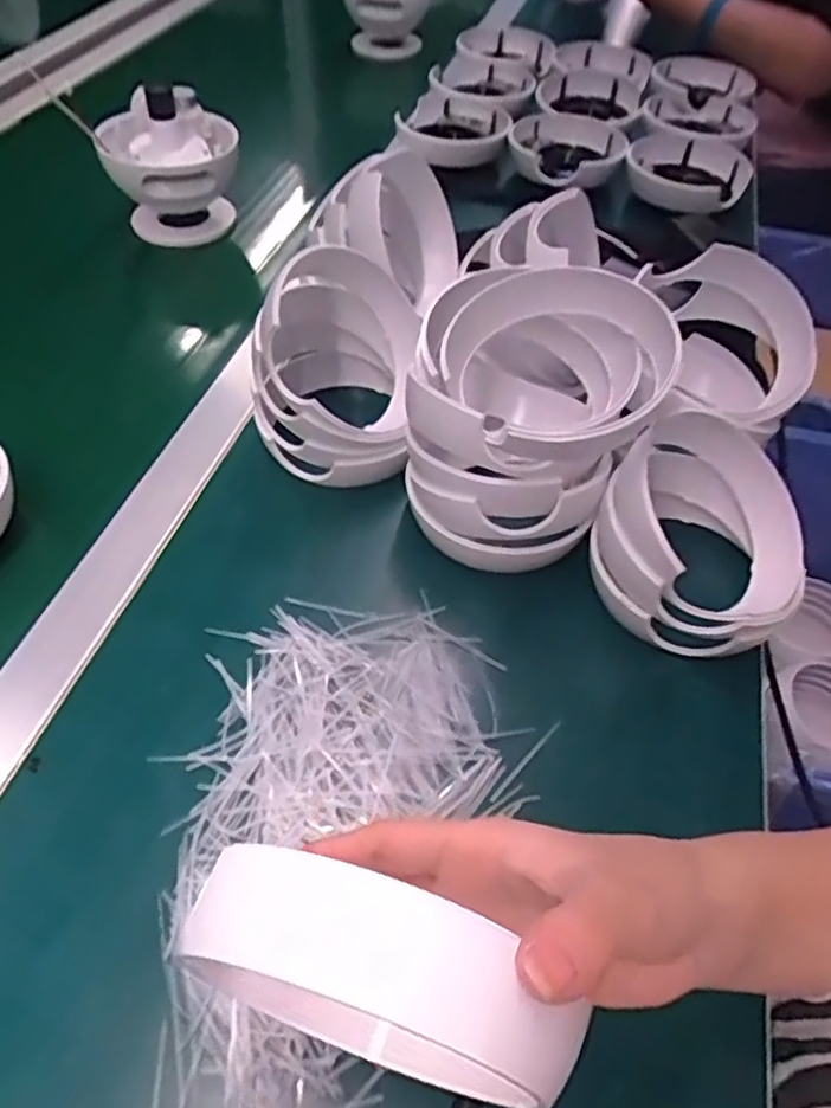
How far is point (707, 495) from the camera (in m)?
0.366
